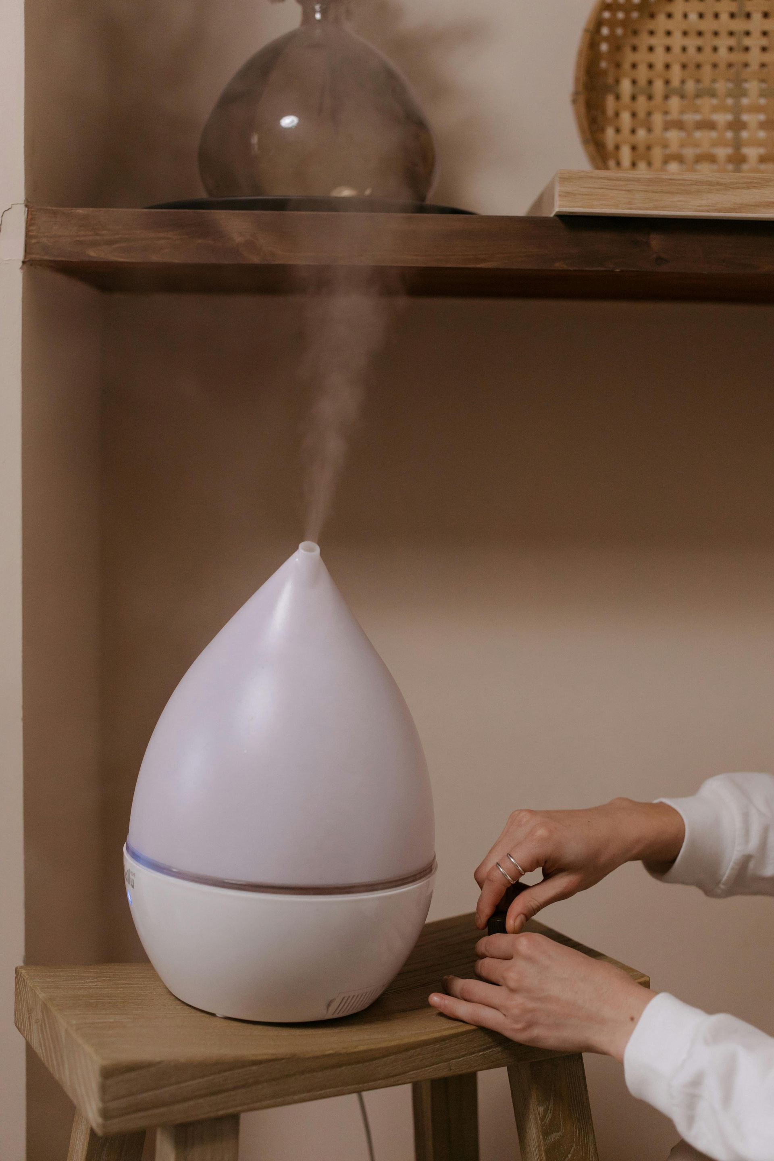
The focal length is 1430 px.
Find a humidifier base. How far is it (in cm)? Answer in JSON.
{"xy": [273, 945], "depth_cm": 100.0}
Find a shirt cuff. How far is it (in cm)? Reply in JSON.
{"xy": [660, 1049], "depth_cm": 102.6}
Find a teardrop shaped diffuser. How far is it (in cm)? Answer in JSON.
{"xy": [281, 814], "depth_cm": 99.5}
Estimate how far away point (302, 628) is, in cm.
105.2
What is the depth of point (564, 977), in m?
1.07
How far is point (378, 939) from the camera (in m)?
1.03
